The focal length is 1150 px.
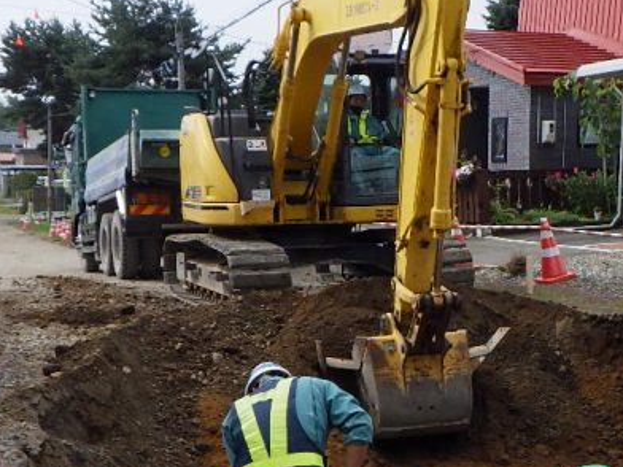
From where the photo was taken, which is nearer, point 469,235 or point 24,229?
point 469,235

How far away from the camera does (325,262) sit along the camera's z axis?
14.8 m

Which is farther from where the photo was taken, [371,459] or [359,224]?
[359,224]

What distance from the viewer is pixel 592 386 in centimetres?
1079

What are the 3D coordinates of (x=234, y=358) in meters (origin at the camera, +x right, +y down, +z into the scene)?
(-0.78, 1.26, 11.63)

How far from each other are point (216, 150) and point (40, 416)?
642cm

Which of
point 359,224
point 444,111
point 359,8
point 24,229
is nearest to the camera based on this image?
point 444,111

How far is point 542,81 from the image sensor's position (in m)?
25.8

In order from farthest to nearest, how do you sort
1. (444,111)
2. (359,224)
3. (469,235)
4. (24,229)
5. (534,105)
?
(24,229)
(534,105)
(469,235)
(359,224)
(444,111)

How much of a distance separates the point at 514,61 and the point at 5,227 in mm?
22069

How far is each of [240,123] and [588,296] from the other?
487 centimetres

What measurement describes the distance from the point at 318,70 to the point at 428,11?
365 centimetres

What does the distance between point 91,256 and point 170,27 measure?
23306mm

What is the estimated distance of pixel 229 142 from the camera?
1439cm

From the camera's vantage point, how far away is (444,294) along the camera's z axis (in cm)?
882

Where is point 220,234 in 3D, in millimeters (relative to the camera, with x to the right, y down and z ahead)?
(-1151, 19, 14752)

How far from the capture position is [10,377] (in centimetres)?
990

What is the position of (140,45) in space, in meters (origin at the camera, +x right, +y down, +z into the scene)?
(-6.08, -6.68, 42.46)

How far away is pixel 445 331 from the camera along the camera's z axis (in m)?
9.24

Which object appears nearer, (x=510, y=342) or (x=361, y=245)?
(x=510, y=342)

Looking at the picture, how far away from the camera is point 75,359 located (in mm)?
10589

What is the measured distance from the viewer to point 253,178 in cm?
1415

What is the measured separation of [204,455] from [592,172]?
714 inches
